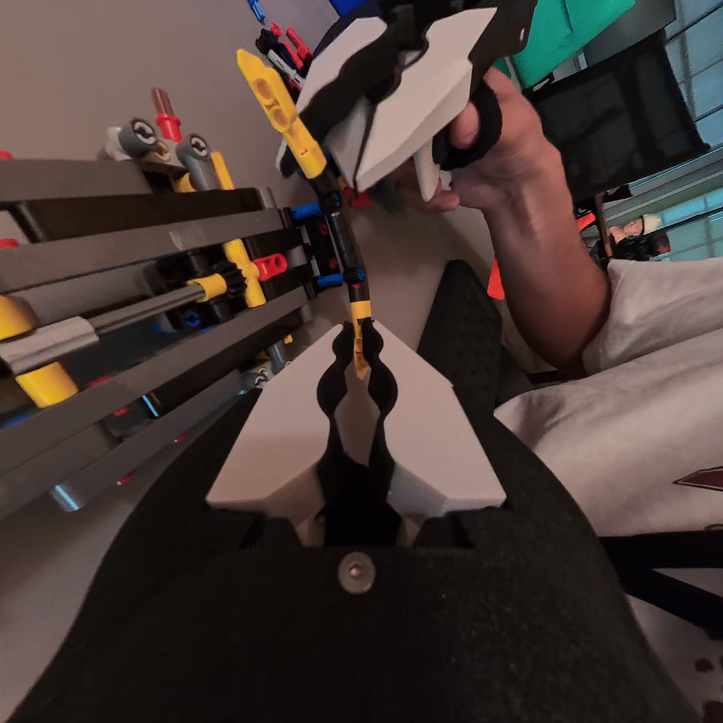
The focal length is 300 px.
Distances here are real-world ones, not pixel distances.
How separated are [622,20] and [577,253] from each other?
624.4 centimetres

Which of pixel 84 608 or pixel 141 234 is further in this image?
pixel 141 234

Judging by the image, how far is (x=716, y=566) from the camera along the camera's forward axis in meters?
0.15

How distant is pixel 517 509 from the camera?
6.3 centimetres

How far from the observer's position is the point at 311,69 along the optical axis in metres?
0.14

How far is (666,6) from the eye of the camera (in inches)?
148.09

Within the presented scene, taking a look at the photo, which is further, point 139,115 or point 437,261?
point 437,261

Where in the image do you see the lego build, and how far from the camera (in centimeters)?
[156, 250], 8.5 centimeters

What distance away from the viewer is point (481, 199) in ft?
0.81

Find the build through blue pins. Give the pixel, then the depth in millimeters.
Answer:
[328,280], 141 millimeters

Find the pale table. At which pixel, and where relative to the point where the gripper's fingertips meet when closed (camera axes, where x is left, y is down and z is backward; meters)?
(78,78), offset (0.108, -0.094, 0.037)

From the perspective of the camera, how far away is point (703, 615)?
143 millimetres

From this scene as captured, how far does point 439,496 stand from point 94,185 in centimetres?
10.9

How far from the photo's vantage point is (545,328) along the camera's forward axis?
345mm

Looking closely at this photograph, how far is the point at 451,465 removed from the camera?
0.07 meters

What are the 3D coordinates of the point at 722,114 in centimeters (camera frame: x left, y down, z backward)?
(-529.4, -362.0, -444.9)

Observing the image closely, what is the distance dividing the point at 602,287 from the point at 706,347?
0.11m

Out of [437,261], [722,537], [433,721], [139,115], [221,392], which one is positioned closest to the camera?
[433,721]

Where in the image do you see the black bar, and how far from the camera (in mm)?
(344, 242), 127 mm

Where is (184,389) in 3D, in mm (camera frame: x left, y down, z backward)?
(54, 8, -93)

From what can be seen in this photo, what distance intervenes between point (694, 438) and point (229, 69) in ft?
1.14
